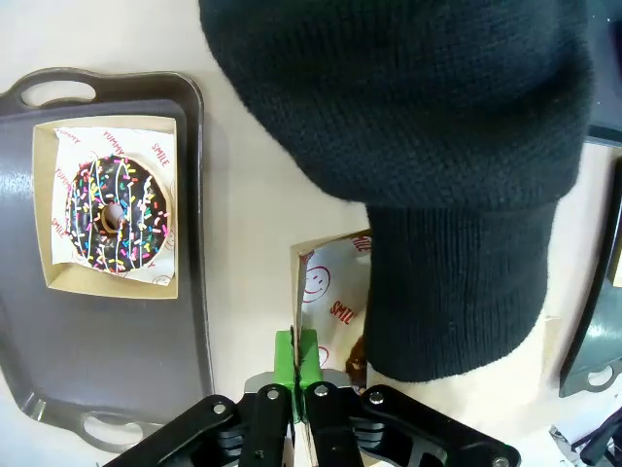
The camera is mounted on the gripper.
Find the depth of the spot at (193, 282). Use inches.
Approximately 12.2 inches.

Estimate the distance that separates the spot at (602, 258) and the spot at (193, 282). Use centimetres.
50.5 centimetres or so.

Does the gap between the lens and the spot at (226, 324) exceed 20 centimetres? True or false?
True

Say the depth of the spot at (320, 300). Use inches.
The camera is 6.1 inches from the spot at (320, 300).

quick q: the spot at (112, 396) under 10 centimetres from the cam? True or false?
False

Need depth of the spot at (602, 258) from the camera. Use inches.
Depth: 14.0 inches.

